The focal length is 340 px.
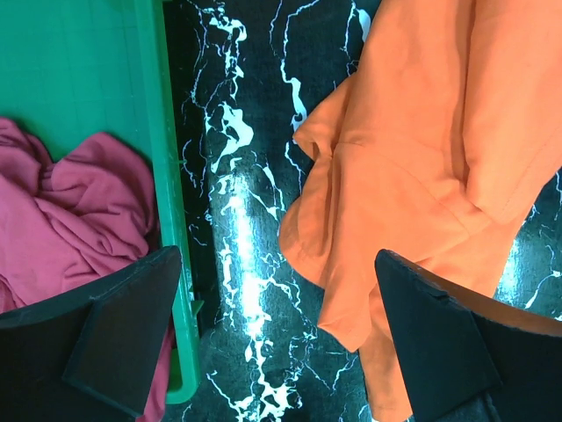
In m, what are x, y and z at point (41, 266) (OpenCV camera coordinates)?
(-0.189, 0.041, 0.266)

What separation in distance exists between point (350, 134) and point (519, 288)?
21.0cm

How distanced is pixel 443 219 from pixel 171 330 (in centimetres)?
22.9

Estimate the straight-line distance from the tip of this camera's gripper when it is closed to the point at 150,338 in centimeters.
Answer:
5.9

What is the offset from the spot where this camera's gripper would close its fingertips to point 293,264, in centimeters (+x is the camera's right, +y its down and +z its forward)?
(1.1, 2.1, 12.8)

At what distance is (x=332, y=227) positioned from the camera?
0.841 ft

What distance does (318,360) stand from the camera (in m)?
0.32

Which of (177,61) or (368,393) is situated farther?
(368,393)

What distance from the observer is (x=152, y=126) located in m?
0.23

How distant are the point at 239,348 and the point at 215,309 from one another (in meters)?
0.04

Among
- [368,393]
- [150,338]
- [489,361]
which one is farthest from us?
[368,393]

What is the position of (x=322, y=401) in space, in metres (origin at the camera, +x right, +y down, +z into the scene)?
(0.039, 0.181, 0.329)

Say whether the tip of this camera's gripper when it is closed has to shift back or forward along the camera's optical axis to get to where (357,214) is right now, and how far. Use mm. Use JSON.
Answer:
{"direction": "forward", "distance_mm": 100}

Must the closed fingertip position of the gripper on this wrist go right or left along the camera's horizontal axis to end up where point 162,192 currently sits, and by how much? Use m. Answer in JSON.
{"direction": "left", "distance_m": 0.081}

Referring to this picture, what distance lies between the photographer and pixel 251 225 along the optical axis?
301 mm

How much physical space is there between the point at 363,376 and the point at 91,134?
32.8 cm

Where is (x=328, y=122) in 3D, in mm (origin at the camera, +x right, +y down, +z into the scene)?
(36, -70, 261)

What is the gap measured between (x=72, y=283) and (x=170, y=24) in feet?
0.72

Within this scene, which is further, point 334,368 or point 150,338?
point 334,368

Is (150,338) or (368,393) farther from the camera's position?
(368,393)

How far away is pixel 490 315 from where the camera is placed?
7.9cm

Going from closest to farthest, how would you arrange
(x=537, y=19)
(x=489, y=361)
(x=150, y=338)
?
(x=489, y=361) → (x=150, y=338) → (x=537, y=19)

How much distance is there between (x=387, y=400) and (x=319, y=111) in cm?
25.0

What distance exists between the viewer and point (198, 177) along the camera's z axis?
11.61 inches

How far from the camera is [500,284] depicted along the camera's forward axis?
300mm

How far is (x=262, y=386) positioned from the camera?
1.080ft

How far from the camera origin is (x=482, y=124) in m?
0.24
